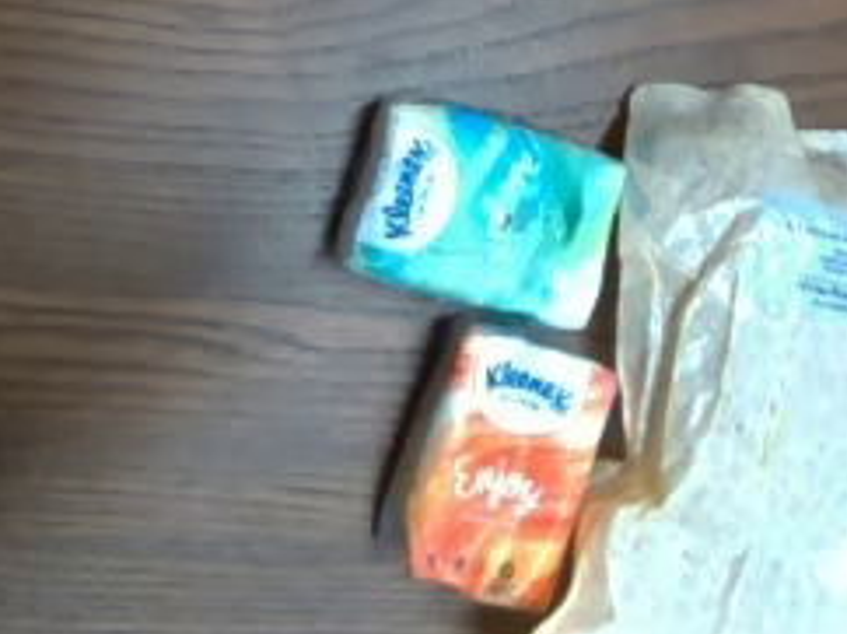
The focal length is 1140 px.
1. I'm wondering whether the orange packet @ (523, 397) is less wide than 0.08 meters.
Yes.
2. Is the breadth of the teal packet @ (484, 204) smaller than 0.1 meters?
Yes.
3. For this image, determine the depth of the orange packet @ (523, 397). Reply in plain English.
The orange packet @ (523, 397) appears at a camera distance of 0.336 meters.
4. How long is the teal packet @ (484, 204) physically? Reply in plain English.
The object referred to as the teal packet @ (484, 204) is roughly 0.076 meters long.
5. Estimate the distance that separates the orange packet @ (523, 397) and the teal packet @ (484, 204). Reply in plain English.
In the real scene, the orange packet @ (523, 397) and the teal packet @ (484, 204) are separated by 0.058 meters, point to point.
